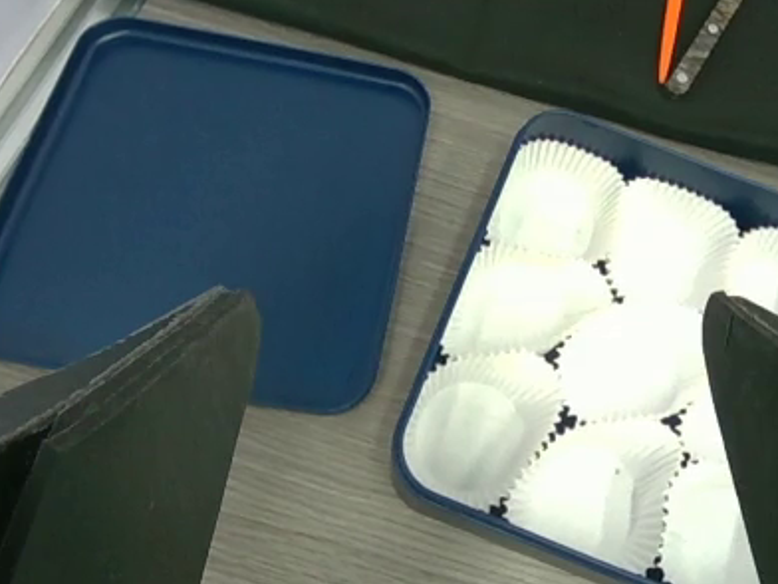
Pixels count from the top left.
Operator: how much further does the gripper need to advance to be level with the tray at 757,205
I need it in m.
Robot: 0.167 m ahead.
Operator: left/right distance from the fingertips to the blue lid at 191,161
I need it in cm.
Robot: 14.7 cm left, more or less.
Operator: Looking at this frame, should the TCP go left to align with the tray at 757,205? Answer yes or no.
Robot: No.
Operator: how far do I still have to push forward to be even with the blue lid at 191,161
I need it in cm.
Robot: Roughly 18.8 cm.
